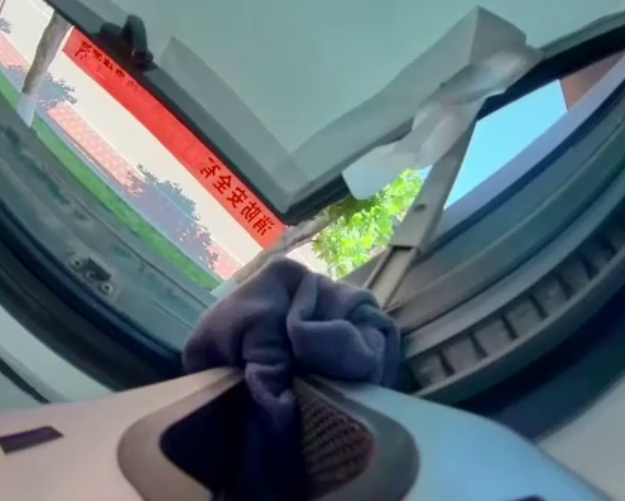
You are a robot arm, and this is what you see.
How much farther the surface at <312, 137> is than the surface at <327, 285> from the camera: 19.8 centimeters.
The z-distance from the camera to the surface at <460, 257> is 15.8 centimeters.
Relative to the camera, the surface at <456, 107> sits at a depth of 19.2 centimeters.
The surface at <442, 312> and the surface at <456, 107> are 20.8 centimeters apart.
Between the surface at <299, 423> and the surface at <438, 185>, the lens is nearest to the surface at <299, 423>.
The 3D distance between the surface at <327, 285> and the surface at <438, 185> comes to 16.6 centimeters.
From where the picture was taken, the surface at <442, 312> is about 10.9 centimeters away.
